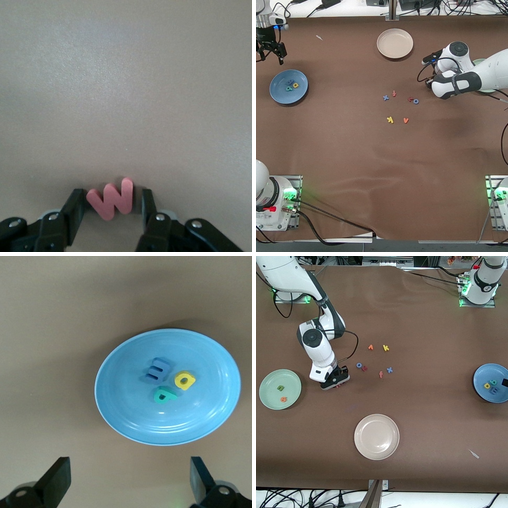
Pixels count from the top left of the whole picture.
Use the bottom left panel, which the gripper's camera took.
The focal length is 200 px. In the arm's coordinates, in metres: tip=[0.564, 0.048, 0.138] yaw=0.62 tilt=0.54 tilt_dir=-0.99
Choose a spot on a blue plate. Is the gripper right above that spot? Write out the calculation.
Blue plate: at (220, 413)
Spot straight below the gripper: (138, 369)
Error right in the picture ~ 0.121 m
Error up in the picture ~ -0.066 m
Picture right, in the arm's axes = (cos(yaw), sin(yaw)) = (cos(0.62), sin(0.62)) = (0.814, 0.581)
Picture up, in the arm's axes = (-sin(yaw), cos(yaw)) = (-0.581, 0.814)
Move = error right * picture right + error up * picture up = 0.121 * (0.814, 0.581) + (-0.066) * (-0.581, 0.814) = (0.137, 0.017) m
Target = tip + move = (0.564, 0.048) + (0.137, 0.017) = (0.701, 0.065) m
Length of the move = sqrt(0.137**2 + 0.017**2) = 0.138 m
Lined up (within 0.02 m)? 0.138 >= 0.02, so no
